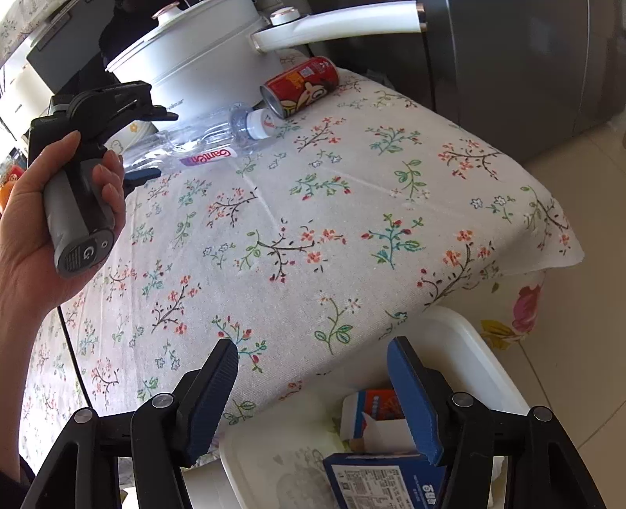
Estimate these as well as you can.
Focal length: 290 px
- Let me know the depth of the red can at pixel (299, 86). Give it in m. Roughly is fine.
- about 0.28 meters
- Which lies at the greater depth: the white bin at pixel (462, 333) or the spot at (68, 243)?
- the white bin at pixel (462, 333)
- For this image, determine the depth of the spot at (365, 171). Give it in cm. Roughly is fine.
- about 22 centimeters
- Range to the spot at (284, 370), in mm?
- about 163 millimeters
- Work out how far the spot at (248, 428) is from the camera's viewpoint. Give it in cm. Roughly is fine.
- about 22 centimeters
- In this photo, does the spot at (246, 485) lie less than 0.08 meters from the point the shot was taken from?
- nope
